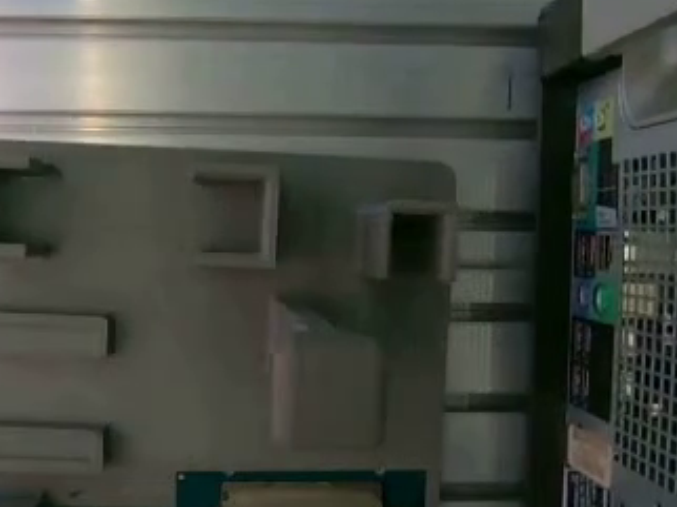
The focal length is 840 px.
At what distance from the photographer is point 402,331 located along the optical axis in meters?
0.360

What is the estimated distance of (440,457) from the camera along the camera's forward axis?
1.199 feet

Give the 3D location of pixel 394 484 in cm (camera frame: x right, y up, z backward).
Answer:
(1.0, -4.4, -16.2)

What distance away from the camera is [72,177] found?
338 millimetres

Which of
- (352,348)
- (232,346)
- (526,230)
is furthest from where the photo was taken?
(526,230)

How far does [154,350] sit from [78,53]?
12.9 cm

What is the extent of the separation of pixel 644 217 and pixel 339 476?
185mm

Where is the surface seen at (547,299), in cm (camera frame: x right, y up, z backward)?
(8.6, -1.9, -35.6)

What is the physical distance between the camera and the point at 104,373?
341 mm

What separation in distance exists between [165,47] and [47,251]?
0.099 meters

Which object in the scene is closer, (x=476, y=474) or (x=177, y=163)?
(x=177, y=163)

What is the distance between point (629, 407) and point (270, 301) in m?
0.143

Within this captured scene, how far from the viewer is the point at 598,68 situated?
328mm

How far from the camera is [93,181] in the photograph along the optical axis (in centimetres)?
33.9

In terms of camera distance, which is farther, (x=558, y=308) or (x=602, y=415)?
(x=558, y=308)

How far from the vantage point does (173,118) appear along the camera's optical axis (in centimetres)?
34.9

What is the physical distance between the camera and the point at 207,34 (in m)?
0.350

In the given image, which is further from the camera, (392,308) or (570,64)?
(392,308)

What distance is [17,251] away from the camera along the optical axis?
298 mm

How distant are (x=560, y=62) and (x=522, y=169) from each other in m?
0.053

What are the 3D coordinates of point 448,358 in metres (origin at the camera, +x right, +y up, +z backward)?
(0.047, -0.046, -0.369)

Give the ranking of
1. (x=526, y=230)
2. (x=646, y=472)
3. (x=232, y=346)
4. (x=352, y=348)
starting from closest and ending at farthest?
1. (x=352, y=348)
2. (x=646, y=472)
3. (x=232, y=346)
4. (x=526, y=230)

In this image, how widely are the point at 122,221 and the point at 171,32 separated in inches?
3.26
